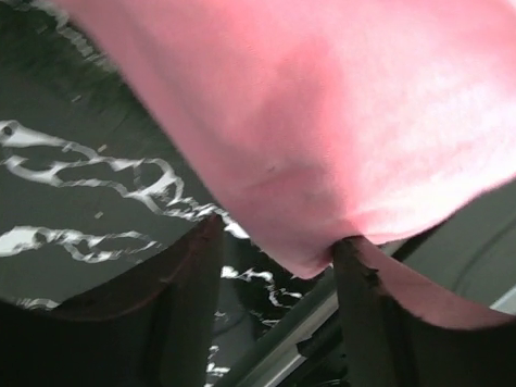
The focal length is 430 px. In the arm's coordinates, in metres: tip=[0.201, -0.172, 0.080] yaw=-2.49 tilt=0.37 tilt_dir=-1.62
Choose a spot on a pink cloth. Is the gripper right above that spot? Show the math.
Pink cloth: pixel (348, 69)
Where the gripper would land: (277, 228)
Error right in the picture ≈ 0.019 m
Error up in the picture ≈ 0.057 m
Picture right, in the arm's axes = (cos(yaw), sin(yaw)) = (cos(-2.49), sin(-2.49)) = (-0.795, -0.606)
Picture up, in the arm's axes = (-sin(yaw), cos(yaw)) = (0.606, -0.795)
Move = error right × picture right + error up × picture up = 0.019 × (-0.795, -0.606) + 0.057 × (0.606, -0.795) = (0.019, -0.057) m
New position = tip + move = (0.201, -0.172) + (0.019, -0.057) = (0.220, -0.229) m
Length of the move = √(0.019² + (-0.057)²) = 0.060 m
Lined up (within 0.02 m)? 0.060 ≥ 0.02, so no
